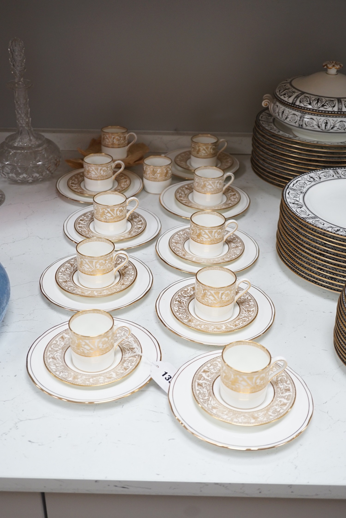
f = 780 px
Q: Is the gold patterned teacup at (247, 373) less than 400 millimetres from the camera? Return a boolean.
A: false
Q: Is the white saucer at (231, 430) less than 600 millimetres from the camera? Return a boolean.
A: false
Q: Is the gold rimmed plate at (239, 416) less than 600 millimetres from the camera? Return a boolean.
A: false
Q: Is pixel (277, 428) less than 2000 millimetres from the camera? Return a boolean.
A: true
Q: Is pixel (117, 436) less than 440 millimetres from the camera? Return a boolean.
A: false
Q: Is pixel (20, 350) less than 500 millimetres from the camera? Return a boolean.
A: false
